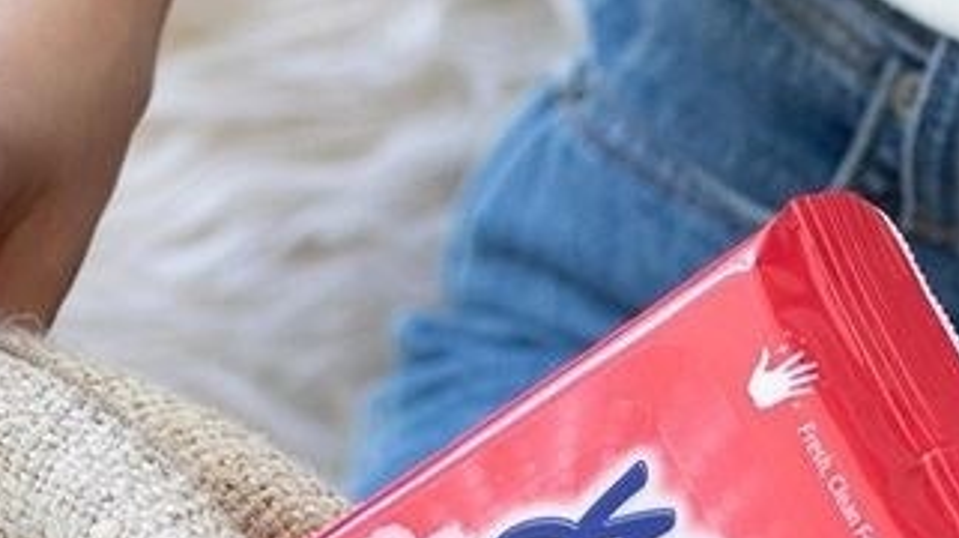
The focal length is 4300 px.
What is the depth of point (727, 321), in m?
0.784
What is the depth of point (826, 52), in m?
0.943
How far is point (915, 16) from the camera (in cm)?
93.1
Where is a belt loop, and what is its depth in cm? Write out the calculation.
Location: (945, 138)
Endpoints: (939, 246), (954, 37)
Apparent size = sqrt((954 - 939)^2 + (246 - 37)^2) = 210 px
Actual size: about 4.5 cm
Distance = focal length * actual size / apparent size = 4300 * 4.5 / 210 = 92.1 cm
